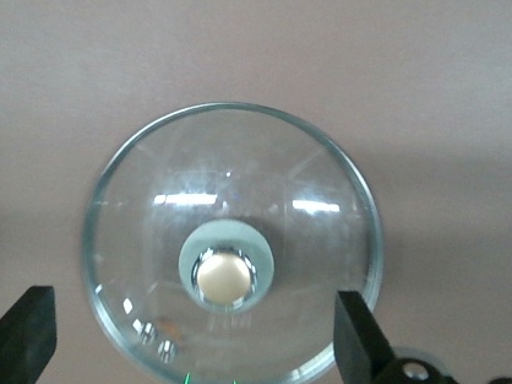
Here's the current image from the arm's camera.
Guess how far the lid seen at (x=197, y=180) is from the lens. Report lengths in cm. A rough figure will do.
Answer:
approximately 38 centimeters
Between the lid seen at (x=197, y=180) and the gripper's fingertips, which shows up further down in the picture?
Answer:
the gripper's fingertips
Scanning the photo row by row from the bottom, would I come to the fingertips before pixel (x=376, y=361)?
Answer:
no
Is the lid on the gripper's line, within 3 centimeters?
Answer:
yes
